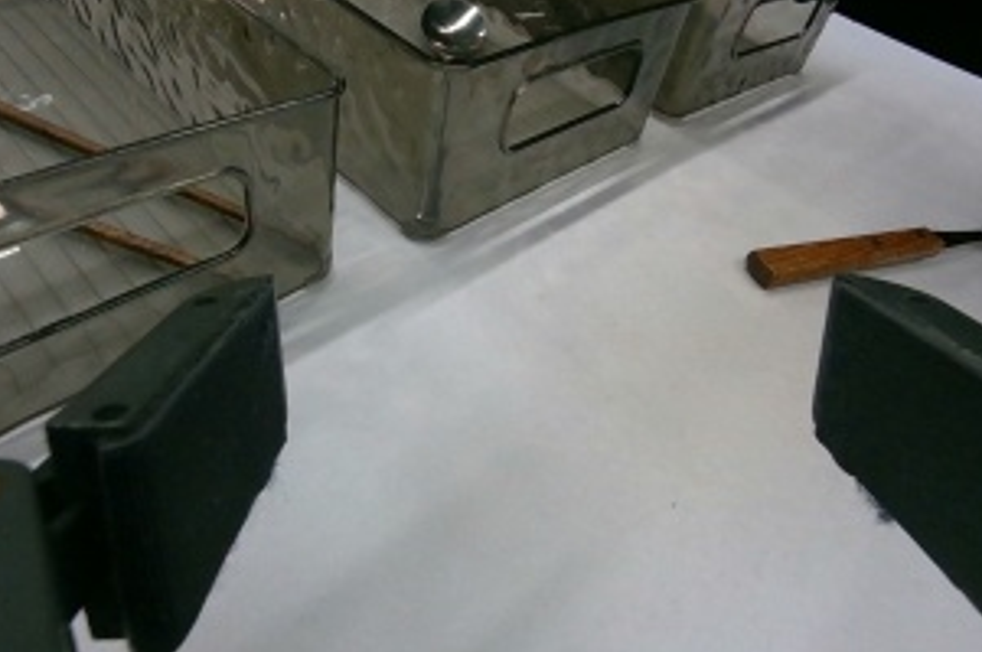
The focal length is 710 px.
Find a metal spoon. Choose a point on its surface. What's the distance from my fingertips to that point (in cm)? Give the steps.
Where the fingertips would meet: pixel (555, 311), depth ≈ 11.4 cm
Metal spoon: pixel (455, 21), depth ≈ 37.6 cm
Ahead = object depth − fingertip depth = 37.6 − 11.4 = 26.2 cm
Right of the fingertips ≈ -3.1 cm
Down from the fingertips ≈ -13.7 cm
Total distance = √(ahead² + right² + down²) = √(26.2² + (-3.1)² + (-13.7)²) = 29.7 cm
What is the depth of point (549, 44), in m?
0.247
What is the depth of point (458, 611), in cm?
17.5
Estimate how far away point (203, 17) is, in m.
0.247
